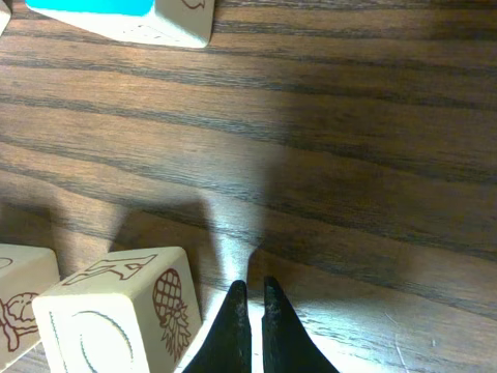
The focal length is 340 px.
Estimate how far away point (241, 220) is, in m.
0.098
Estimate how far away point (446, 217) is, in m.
0.084
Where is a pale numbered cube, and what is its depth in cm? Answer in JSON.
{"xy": [118, 315], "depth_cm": 7.7}
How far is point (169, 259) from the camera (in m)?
0.095
